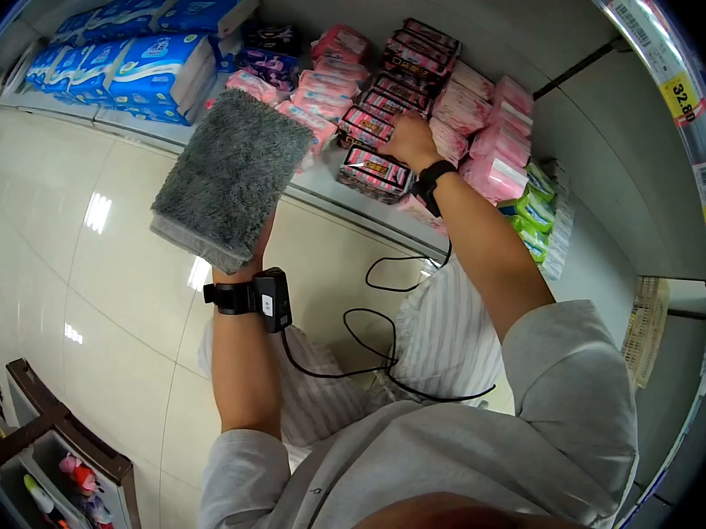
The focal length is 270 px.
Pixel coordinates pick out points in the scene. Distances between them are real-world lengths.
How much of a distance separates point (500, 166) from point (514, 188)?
4.7 cm

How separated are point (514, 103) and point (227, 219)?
0.58 m

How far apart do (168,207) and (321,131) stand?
1.189ft

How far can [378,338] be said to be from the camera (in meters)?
0.77

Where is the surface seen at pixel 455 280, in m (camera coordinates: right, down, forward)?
(0.158, 0.025, 0.395)

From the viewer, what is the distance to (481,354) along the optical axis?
0.38 m

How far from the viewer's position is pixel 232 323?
286 millimetres

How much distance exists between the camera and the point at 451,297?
1.302ft

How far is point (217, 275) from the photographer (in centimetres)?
28.6

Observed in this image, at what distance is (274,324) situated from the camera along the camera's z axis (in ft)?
0.93

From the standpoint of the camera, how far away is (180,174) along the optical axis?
22.8 centimetres

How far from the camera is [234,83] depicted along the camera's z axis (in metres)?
0.48

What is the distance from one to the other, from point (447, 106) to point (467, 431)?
20.78 inches

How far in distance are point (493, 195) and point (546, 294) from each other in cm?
26.5

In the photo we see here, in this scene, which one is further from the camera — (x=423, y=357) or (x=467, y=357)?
(x=423, y=357)

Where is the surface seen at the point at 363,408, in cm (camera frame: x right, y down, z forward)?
(2.2, 27.8, 47.4)

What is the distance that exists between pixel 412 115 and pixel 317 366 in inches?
17.75

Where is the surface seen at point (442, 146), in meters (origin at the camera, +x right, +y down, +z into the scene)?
(0.193, -0.250, 0.517)

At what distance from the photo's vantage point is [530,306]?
24.7cm
